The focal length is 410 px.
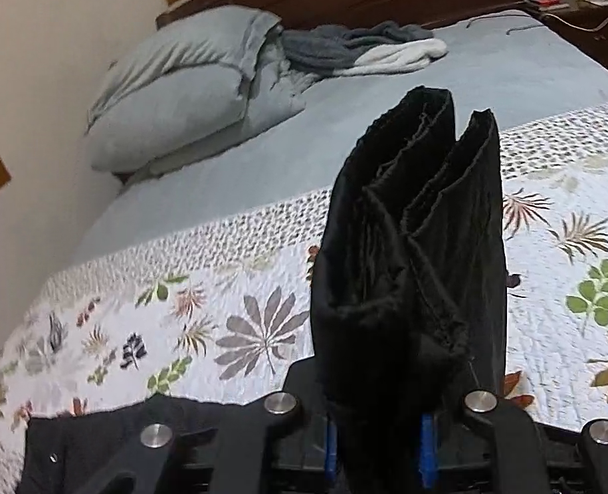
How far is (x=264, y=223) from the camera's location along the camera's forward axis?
2.815ft

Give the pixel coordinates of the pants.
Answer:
[412,246]

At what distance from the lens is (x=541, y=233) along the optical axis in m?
0.467

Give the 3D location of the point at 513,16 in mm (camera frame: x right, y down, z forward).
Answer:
(838, -958, 1330)

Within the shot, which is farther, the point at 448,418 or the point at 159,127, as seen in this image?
the point at 159,127

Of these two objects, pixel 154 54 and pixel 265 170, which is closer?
pixel 265 170

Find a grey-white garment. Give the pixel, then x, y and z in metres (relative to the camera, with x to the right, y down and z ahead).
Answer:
(363, 43), at (0.201, -0.762, 1.388)

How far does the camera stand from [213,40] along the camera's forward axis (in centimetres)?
118.6

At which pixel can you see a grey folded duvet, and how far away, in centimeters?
(178, 86), 122.8 centimeters

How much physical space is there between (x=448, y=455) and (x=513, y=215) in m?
0.532

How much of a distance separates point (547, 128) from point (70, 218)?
2.044 metres

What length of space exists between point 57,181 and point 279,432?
7.086 feet

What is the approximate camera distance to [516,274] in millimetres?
440

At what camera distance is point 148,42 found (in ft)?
4.172

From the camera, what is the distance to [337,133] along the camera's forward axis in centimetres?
105.9

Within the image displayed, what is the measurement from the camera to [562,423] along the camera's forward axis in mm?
287

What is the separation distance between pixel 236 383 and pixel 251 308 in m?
0.151

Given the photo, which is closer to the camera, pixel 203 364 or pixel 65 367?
pixel 203 364

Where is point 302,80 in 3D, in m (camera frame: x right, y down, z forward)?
(-0.023, -0.628, 1.470)

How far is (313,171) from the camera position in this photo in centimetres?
93.7
